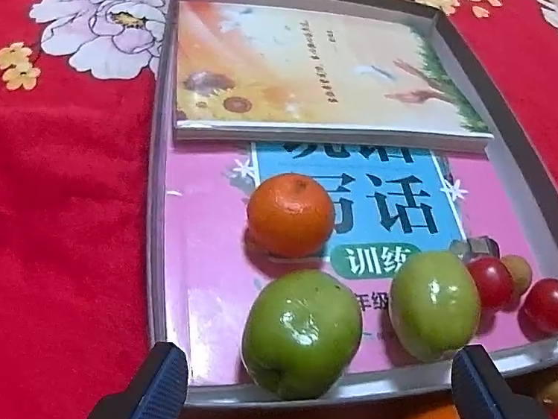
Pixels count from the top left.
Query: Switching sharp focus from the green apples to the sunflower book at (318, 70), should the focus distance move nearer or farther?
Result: Farther
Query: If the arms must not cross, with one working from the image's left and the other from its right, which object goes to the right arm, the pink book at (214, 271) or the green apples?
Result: The green apples
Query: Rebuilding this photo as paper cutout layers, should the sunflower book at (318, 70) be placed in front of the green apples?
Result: No
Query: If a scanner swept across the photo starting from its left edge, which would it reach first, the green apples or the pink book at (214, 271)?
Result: The pink book
